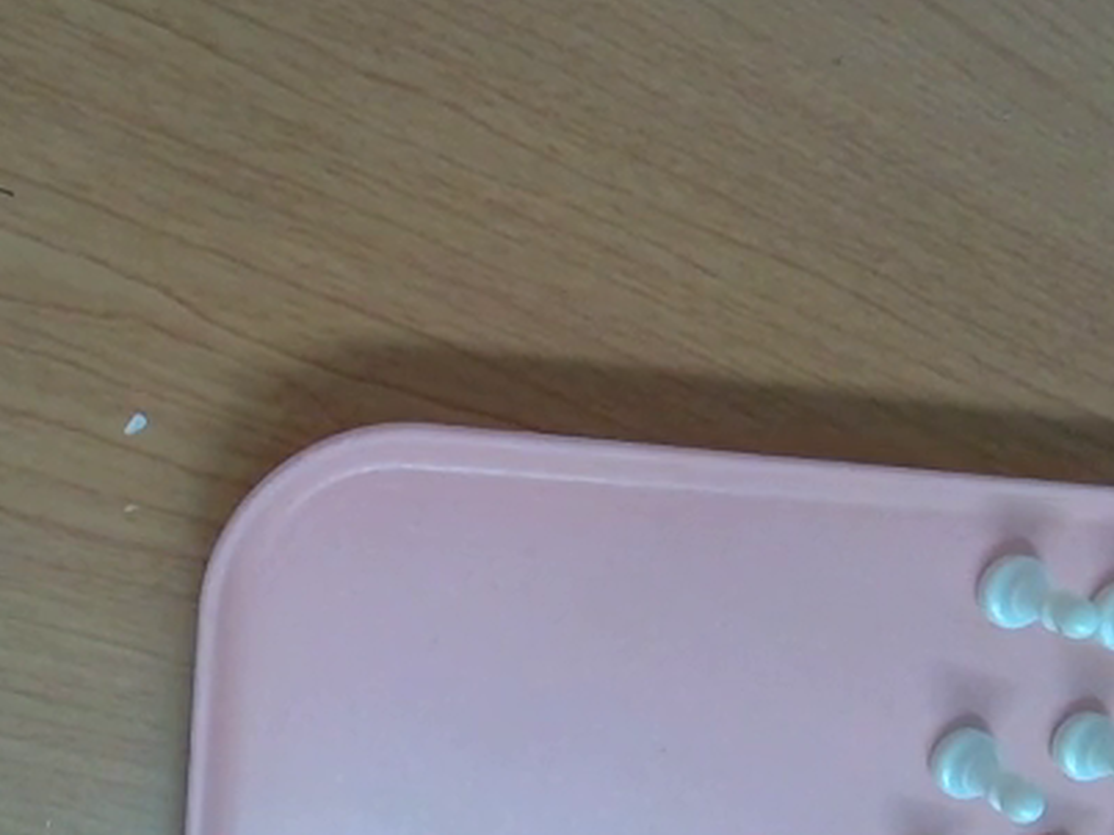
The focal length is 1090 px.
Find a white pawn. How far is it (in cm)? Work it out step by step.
Location: (966, 758)
Endpoints: (943, 737), (1018, 822)
Span in the image = sqrt((1018 - 943)^2 + (822 - 737)^2) = 113 px
Actual span: about 2.3 cm
Depth = focal length * actual span / span in the image = 1090 * 2.3 / 113 = 22.2 cm
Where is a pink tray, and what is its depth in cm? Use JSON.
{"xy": [573, 717], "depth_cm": 21.5}
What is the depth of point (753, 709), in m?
0.22
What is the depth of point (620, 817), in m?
0.22
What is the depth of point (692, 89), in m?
0.19
